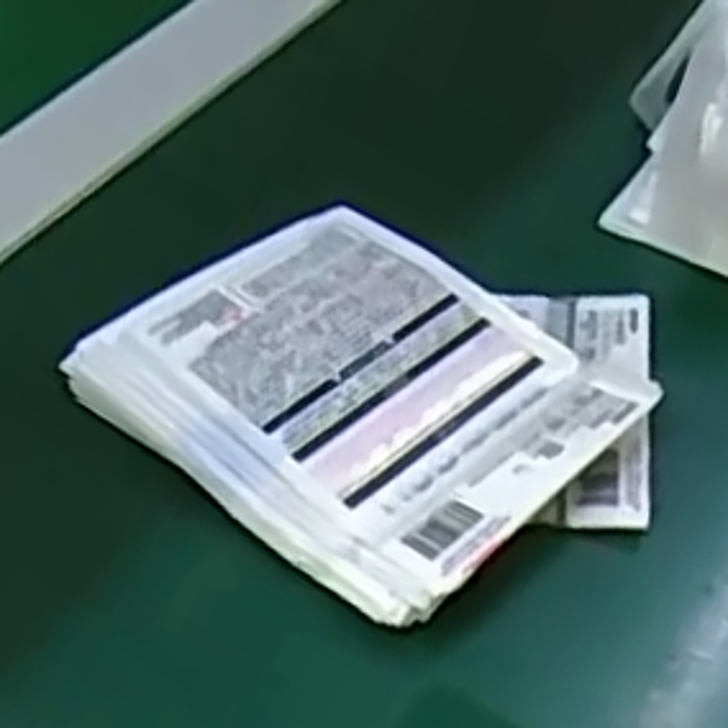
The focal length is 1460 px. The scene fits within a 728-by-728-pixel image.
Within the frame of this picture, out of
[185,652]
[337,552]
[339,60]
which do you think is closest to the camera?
[337,552]

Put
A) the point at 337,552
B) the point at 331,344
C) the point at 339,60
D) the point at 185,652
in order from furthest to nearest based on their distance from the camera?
the point at 339,60, the point at 185,652, the point at 331,344, the point at 337,552

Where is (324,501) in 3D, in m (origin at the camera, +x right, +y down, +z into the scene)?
(-0.012, 0.040, 0.429)

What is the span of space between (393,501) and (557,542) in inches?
2.07

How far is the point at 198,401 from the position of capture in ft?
1.479

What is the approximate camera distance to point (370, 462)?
0.436 m

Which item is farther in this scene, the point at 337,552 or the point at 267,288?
the point at 267,288

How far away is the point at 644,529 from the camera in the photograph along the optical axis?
44.0 centimetres

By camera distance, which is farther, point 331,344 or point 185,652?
point 185,652

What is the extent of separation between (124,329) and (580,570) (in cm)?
16.2

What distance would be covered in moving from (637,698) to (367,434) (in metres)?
0.106

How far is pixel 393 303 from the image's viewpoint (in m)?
0.480

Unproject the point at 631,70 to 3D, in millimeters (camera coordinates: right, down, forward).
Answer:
(145, -159, 795)

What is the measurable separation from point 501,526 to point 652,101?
222mm

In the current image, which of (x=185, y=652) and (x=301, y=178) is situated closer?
(x=185, y=652)

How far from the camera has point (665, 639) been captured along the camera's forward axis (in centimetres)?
41.8

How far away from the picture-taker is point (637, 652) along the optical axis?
416mm

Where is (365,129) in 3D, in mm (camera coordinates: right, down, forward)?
(1, -135, 835)

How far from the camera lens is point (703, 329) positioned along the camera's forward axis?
1.718 ft

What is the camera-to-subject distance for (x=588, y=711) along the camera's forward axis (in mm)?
405

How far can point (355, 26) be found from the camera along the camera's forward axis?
2.682ft

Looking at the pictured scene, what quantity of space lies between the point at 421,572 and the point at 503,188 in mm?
470

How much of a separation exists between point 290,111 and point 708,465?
44.2 centimetres
